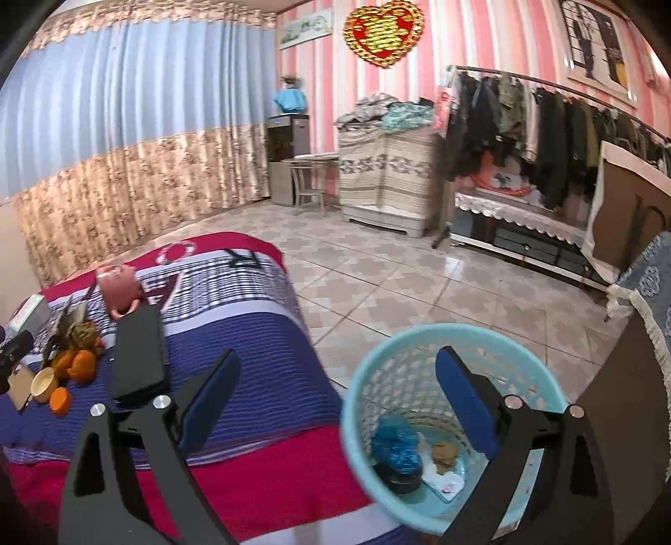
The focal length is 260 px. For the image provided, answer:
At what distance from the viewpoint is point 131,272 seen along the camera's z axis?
315 millimetres

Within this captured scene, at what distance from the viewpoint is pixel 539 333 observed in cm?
91.3

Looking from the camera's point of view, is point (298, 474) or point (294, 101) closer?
point (298, 474)

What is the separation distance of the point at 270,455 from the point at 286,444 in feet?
0.05

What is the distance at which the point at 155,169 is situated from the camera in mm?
1821

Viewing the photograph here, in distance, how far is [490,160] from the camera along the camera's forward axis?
5.169ft

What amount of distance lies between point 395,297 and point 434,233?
99.0 cm

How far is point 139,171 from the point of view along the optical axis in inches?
66.21

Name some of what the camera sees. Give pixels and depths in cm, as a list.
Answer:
- crumpled blue wrapper (396,449): 27.2 cm
- brownish scrap (444,454): 32.4 cm
- tiled floor (399,285): 130.9 cm
- flat white packet (440,479): 29.0 cm
- light-blue perforated plastic basket (369,377): 24.7 cm

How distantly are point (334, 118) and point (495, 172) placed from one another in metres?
1.64

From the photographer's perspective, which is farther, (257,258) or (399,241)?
(399,241)

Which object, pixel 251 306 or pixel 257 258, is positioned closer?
pixel 251 306

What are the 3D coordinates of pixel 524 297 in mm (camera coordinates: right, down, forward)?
(1052, 127, 1168)

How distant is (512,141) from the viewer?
3.961 feet

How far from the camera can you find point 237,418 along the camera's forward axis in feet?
0.62

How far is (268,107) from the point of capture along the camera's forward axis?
245.8 centimetres

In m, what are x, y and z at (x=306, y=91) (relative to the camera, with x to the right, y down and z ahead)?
(-0.328, -2.020, 2.304)

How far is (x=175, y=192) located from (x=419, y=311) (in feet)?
7.81
